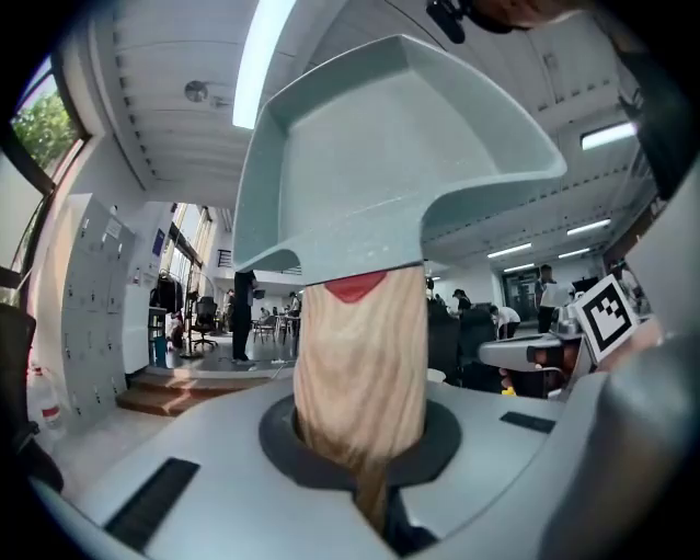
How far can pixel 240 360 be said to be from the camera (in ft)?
6.891

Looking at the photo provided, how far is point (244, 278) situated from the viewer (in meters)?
2.259

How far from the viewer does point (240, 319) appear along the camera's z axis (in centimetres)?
215.1

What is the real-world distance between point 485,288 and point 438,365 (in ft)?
16.974

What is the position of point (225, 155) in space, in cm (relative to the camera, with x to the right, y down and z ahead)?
(-153.7, -154.4, 147.3)

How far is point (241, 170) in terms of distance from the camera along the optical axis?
177.5 cm

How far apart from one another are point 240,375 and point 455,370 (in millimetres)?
2536

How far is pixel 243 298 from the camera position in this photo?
2215mm

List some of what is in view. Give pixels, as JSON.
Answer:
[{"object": "handle", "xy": [359, 361]}, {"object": "pan", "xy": [382, 144]}]

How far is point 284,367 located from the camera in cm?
225.7

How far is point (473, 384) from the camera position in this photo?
1011 mm

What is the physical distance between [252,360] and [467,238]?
5.307 metres

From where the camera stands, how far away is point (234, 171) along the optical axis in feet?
5.807

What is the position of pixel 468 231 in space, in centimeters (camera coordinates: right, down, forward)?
(273.0, -112.9, 327.7)
